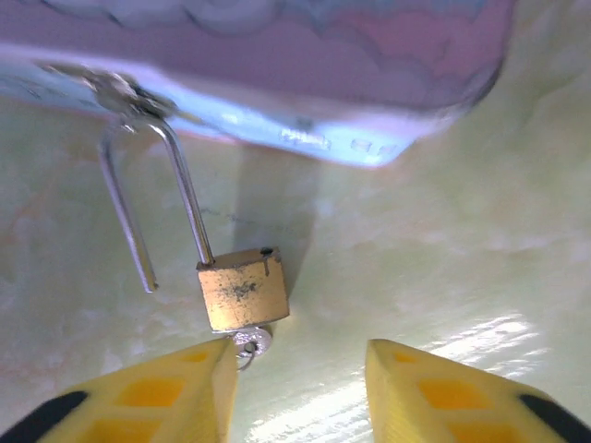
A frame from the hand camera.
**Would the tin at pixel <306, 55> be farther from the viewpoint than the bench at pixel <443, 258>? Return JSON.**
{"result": false}

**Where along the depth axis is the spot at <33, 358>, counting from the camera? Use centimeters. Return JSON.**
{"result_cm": 14.9}

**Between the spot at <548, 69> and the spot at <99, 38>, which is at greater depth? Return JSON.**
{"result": "spot at <548, 69>"}

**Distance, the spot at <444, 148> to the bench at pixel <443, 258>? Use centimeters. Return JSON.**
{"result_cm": 4.3}

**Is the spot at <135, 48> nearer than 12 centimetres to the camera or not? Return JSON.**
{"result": true}

